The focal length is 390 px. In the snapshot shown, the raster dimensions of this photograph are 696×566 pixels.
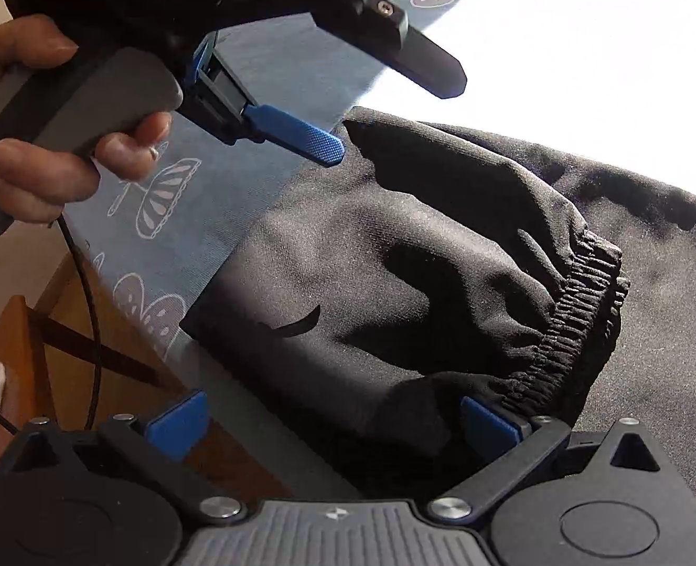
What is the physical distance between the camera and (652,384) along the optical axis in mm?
149

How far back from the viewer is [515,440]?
0.283ft

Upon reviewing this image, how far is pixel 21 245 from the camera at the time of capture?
3.627ft

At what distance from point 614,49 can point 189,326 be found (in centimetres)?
46.2

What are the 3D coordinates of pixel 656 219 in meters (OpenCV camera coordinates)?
(0.187, -0.042, 0.181)

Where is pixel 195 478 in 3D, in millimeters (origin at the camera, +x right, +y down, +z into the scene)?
(-29, 36, 63)

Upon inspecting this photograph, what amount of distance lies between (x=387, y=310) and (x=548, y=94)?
0.229 meters

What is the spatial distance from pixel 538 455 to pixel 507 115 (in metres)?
0.272

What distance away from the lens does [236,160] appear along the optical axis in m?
0.356

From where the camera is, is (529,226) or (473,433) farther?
(529,226)

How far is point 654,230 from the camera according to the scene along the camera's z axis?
0.181m

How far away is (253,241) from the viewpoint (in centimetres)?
28.0

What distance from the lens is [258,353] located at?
0.230 meters

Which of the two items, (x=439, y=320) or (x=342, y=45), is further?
(x=342, y=45)

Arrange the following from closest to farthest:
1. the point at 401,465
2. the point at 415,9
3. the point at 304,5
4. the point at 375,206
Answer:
1. the point at 304,5
2. the point at 401,465
3. the point at 375,206
4. the point at 415,9

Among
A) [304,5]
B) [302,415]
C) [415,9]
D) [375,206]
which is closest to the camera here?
[304,5]

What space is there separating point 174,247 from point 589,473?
346 millimetres

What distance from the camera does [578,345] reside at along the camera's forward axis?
0.148m

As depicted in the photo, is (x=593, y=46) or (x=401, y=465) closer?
(x=401, y=465)

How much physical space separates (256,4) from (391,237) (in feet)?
0.532

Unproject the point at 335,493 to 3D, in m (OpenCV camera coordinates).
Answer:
(-0.006, 0.111, 0.186)

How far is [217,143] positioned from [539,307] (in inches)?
14.11

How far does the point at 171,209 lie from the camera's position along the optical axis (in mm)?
361
